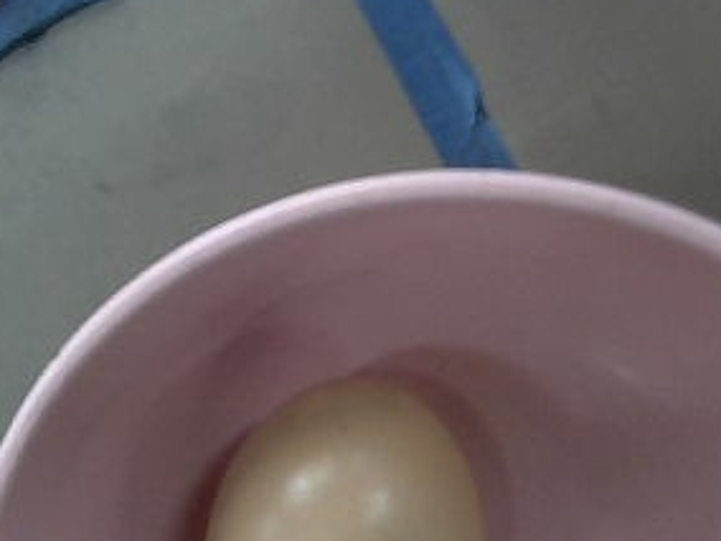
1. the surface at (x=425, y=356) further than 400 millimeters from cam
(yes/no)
No.
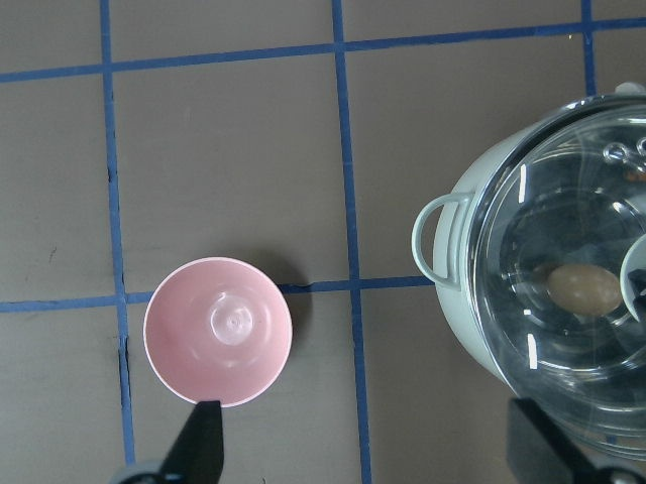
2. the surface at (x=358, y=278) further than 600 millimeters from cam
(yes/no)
No.
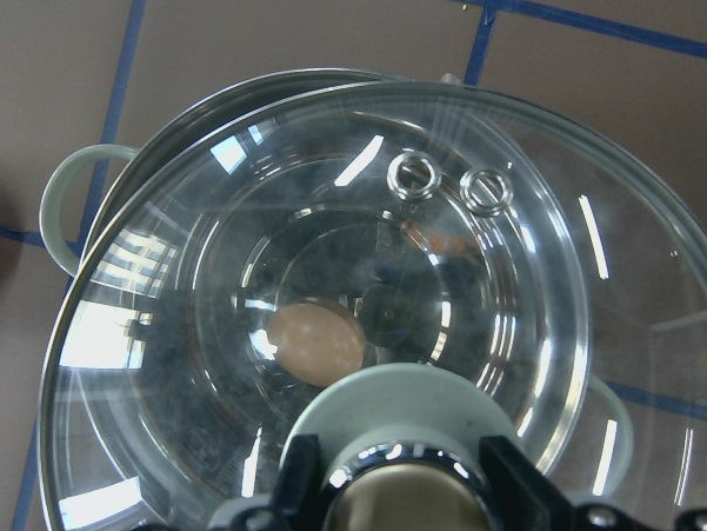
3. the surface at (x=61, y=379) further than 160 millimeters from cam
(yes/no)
Yes.
